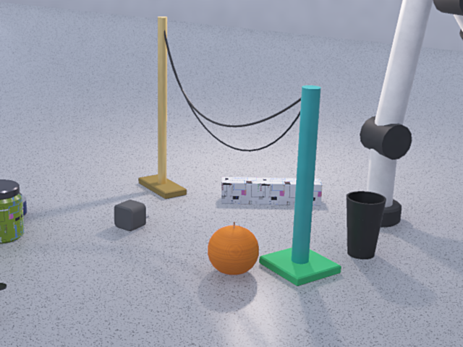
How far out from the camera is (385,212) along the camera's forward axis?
133.5 centimetres

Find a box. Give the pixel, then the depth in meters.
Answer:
[263,191], 1.436 meters

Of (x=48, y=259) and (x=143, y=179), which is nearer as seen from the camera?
(x=48, y=259)

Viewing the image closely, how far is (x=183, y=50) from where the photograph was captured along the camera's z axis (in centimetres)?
339.8

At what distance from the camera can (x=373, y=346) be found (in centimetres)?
94.6

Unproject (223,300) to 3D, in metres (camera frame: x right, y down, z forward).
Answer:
(-0.012, 0.186, 1.055)

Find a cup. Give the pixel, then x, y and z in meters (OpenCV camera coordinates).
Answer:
(363, 223), at (0.217, 0.081, 1.180)

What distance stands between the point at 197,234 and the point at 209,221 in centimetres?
6.7

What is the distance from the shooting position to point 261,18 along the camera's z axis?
428.5 cm

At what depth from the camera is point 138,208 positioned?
4.227ft

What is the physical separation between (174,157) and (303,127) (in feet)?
2.288

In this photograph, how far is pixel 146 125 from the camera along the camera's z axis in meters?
2.026

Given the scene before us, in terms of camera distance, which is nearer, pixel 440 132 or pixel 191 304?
pixel 191 304

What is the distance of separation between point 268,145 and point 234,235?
169mm

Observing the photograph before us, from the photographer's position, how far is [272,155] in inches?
70.19

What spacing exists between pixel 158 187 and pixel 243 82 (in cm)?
128.7

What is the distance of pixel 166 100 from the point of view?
1.449 meters

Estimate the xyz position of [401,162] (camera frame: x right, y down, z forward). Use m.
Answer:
(0.416, -0.027, 1.758)

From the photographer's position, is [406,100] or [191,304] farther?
[406,100]
